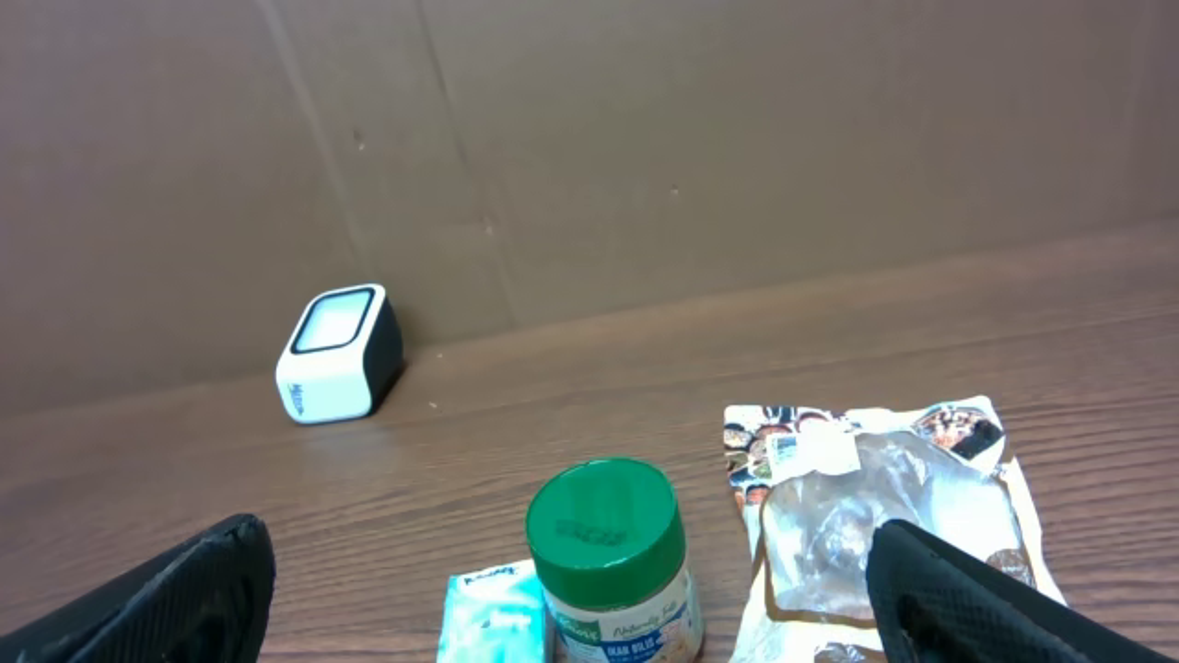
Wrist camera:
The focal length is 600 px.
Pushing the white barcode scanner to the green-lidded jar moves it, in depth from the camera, closer
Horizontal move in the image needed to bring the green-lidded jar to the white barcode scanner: left.
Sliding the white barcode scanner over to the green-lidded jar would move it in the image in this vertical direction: down.
